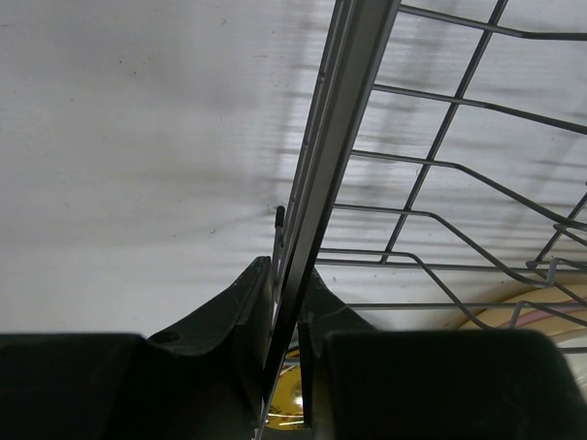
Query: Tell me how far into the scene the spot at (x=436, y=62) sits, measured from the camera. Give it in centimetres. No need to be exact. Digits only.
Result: 18
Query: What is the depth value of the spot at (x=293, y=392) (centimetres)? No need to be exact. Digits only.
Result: 30
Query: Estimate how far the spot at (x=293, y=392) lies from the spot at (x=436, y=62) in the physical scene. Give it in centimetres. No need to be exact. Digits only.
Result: 25
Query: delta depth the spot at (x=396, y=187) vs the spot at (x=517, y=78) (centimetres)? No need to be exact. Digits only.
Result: 3
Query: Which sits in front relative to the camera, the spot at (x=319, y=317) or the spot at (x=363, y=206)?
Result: spot at (x=319, y=317)
